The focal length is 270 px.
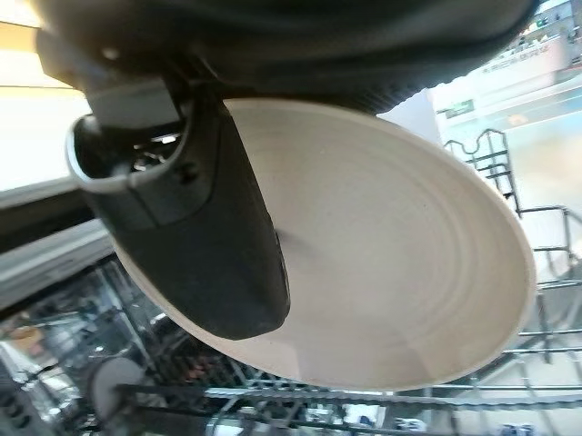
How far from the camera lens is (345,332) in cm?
18.0

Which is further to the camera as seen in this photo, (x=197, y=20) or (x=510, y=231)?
(x=510, y=231)

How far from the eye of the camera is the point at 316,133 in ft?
0.306

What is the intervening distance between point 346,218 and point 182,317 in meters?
0.114

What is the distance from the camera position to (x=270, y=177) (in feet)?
0.383

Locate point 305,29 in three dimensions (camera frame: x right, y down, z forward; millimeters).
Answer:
(2, -33, 46)

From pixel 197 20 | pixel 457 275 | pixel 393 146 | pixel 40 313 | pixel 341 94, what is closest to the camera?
pixel 197 20

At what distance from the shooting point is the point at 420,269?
136mm

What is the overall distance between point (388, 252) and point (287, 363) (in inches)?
4.39

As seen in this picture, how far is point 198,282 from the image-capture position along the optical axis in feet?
0.213

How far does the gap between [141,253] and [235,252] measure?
21 millimetres

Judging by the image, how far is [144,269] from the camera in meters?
0.066

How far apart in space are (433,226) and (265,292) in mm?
84

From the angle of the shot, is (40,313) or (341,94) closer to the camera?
(341,94)

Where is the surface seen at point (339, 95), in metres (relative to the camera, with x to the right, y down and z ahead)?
(0.012, -0.032, 0.066)

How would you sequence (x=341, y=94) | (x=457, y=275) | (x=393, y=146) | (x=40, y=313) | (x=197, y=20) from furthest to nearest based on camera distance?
(x=40, y=313) → (x=457, y=275) → (x=393, y=146) → (x=341, y=94) → (x=197, y=20)

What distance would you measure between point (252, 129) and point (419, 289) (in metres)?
0.115

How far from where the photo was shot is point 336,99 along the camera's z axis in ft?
0.229

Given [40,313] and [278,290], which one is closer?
[278,290]

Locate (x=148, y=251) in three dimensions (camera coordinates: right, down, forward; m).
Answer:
(-0.032, 0.005, 0.061)

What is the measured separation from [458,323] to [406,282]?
31 millimetres

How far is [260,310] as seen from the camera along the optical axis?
7.3cm

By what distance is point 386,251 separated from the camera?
0.135 metres
